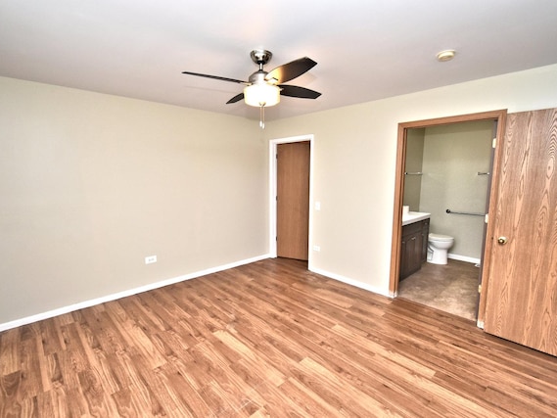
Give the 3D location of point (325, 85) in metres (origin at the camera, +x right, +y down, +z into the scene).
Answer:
(0.48, -1.27, 2.69)

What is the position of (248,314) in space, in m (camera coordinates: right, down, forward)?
(-0.34, 1.18, 2.94)

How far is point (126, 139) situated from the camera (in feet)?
10.6

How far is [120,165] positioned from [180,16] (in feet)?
7.30

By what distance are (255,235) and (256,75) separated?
319 cm

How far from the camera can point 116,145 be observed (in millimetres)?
3166

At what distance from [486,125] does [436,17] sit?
3656 millimetres

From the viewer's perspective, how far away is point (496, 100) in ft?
7.93

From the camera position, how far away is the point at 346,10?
1.46m

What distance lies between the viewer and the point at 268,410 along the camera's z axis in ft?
5.69

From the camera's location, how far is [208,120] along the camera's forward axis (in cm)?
388

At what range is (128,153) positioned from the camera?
3.26 meters

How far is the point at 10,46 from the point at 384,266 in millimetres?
4085

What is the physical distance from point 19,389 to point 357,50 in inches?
138

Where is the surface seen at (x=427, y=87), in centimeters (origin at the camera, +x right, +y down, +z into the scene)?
(157, -128, 274)

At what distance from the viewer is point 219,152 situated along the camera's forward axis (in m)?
4.07

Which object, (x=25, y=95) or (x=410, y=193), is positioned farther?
(x=410, y=193)

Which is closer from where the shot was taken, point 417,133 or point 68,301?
point 68,301

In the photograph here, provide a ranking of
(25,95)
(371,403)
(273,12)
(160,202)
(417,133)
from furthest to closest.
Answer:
1. (417,133)
2. (160,202)
3. (25,95)
4. (371,403)
5. (273,12)

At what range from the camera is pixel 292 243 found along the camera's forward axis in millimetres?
4801

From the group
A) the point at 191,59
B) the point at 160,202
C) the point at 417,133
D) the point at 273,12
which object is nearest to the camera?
the point at 273,12

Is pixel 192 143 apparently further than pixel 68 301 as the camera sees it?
Yes

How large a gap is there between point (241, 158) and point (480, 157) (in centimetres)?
398
